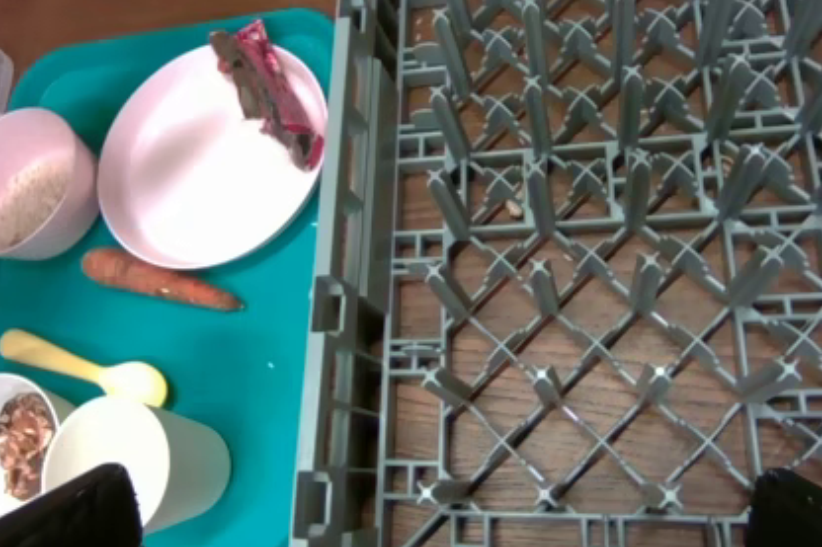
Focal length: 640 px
- Does the grey rack located at x=706, y=210 lie on the left-hand or right-hand side of the gripper?
- right
- Does the TCP fall short of the grey rack located at x=706, y=210 after 10 centimetres along its heading?
- yep
